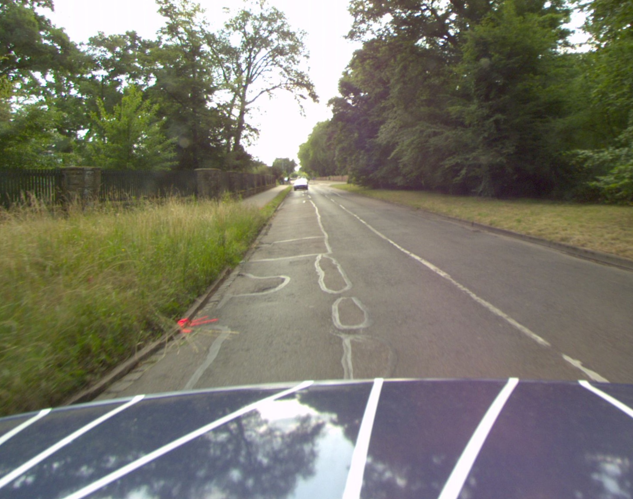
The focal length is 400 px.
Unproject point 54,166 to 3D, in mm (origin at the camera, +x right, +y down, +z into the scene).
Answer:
(-9849, -3320, 16845)

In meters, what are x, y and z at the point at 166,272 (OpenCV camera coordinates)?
(-1.95, 0.26, 5.93)

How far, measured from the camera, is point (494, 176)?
16.4 metres

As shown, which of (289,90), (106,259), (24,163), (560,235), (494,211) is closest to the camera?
(106,259)

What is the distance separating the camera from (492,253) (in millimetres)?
8289

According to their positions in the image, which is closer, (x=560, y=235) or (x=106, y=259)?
(x=106, y=259)

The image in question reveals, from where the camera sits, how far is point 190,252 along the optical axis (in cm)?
680

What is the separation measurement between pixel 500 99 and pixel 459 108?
4.17 metres

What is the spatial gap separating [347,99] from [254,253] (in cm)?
2879

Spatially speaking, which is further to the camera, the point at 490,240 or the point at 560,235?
the point at 490,240

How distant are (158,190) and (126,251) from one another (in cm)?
1365

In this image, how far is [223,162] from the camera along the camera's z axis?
32726 millimetres

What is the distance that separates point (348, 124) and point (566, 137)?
24287 mm

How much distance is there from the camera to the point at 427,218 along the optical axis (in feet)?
50.7

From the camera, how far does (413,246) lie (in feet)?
31.2

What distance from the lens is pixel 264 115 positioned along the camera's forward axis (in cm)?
4962

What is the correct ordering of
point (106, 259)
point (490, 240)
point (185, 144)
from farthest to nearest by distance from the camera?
point (185, 144), point (490, 240), point (106, 259)

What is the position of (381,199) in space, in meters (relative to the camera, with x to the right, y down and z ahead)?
(4.52, -3.30, 26.32)

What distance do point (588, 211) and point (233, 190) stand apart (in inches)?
837

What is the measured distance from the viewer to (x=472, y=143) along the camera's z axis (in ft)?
56.8

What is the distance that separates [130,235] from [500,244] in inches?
319

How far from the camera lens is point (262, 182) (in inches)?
1803

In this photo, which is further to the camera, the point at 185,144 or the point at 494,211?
the point at 185,144
